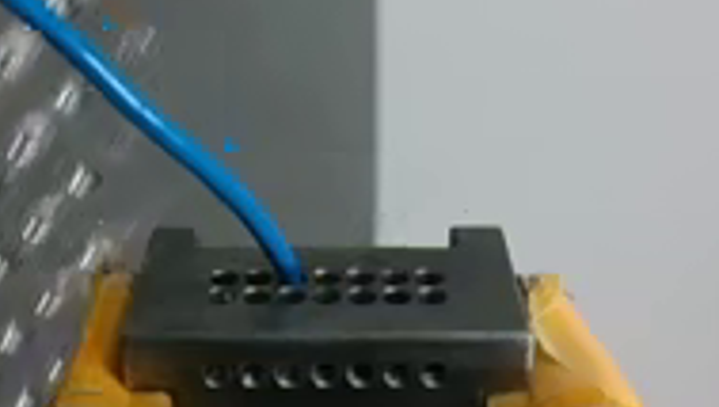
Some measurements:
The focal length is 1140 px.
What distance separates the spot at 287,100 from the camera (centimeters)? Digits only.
23.7
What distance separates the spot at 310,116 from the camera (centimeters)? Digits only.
24.0
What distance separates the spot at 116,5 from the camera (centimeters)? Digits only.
21.7
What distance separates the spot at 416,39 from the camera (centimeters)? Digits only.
27.0
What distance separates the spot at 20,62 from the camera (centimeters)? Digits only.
21.9
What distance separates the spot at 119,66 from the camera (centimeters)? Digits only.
22.4
